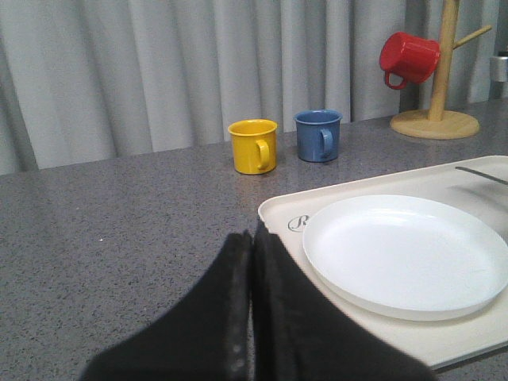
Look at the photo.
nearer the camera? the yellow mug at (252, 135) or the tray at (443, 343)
tray

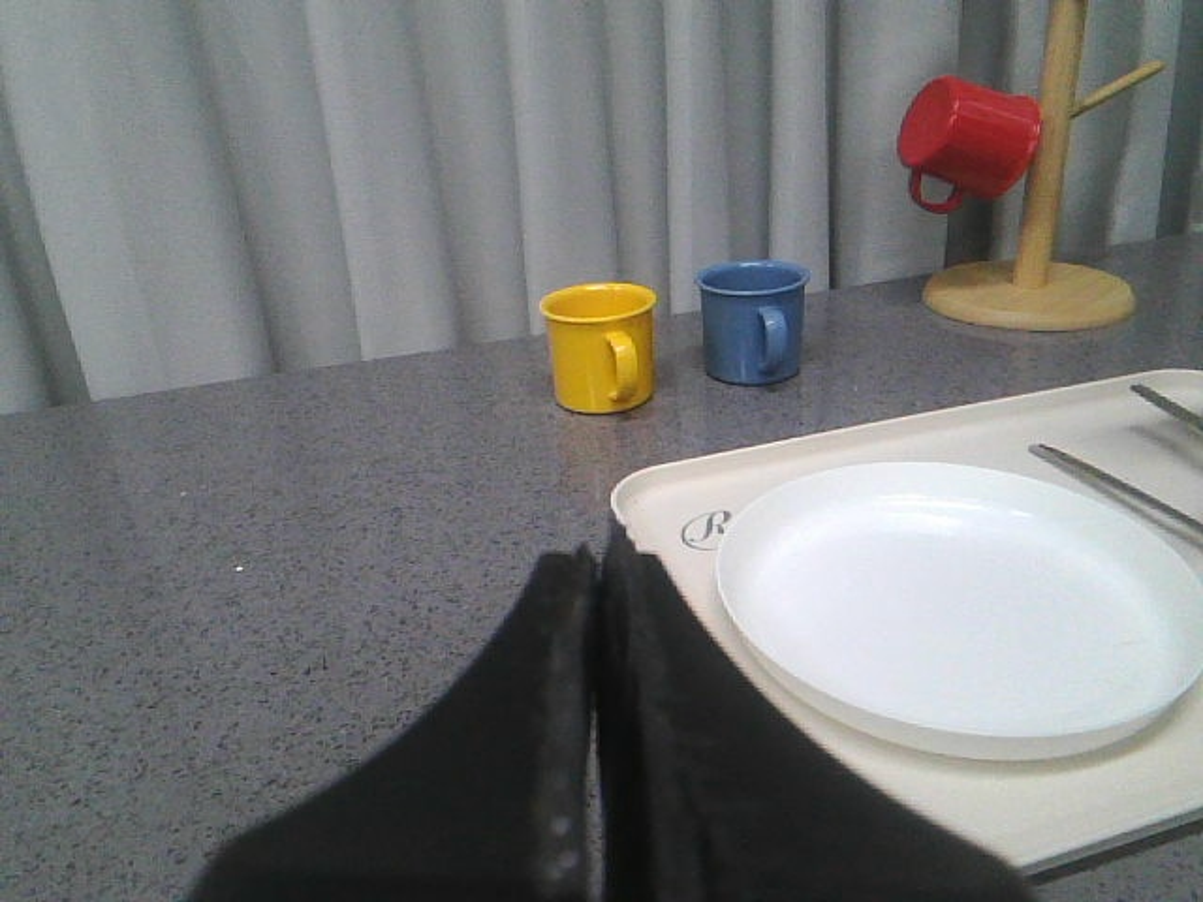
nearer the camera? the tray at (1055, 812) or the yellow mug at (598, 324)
tray

